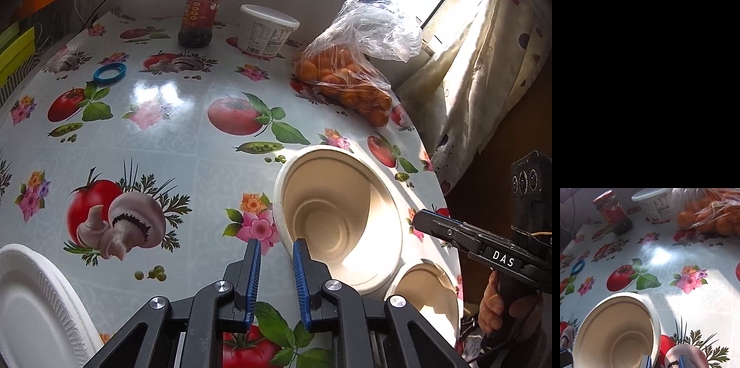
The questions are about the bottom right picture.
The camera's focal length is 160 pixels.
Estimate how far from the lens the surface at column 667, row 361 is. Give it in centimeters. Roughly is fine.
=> 17
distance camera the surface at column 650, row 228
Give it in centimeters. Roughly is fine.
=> 42
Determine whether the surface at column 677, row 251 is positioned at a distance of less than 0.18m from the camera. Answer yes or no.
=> No
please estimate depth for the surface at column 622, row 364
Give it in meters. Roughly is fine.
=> 0.19
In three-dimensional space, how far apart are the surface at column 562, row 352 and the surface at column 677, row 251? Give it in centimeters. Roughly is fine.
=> 25
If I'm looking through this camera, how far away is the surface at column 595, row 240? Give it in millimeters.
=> 562
